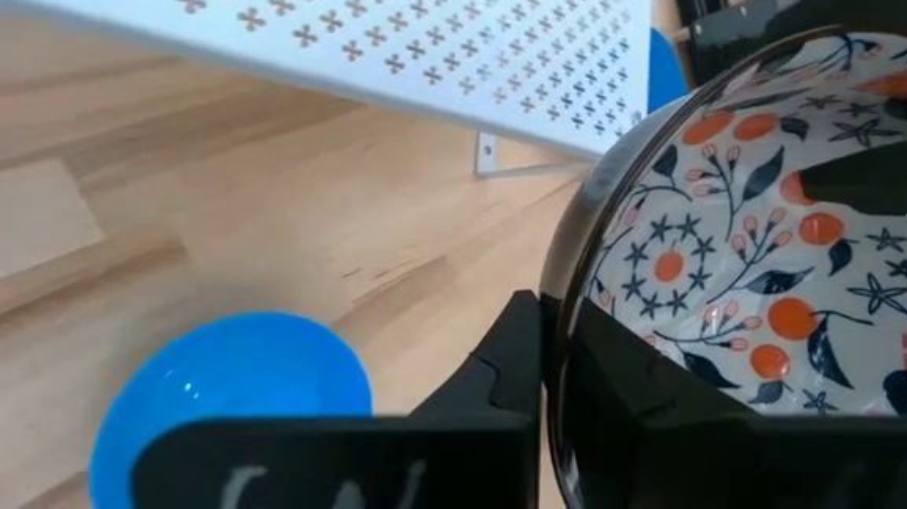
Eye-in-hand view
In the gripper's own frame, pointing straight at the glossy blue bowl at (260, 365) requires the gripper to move down.
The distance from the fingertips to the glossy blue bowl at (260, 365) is 0.228 meters.
